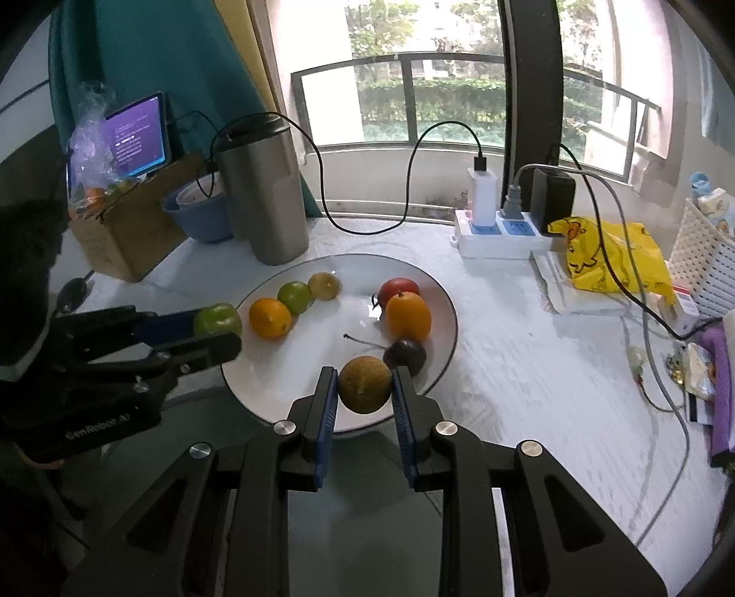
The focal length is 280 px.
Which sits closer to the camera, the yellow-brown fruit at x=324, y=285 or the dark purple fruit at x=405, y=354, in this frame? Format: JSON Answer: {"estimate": "dark purple fruit"}
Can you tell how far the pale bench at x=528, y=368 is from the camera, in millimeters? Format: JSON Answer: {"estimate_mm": 182}
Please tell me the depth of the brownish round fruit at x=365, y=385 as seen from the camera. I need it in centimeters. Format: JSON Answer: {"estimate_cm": 11.1}
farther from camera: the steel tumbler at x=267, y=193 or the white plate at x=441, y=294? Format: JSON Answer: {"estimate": "steel tumbler"}
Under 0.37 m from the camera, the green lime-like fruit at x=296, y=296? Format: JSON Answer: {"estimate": true}
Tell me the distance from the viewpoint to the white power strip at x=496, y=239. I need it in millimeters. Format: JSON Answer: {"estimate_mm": 274}
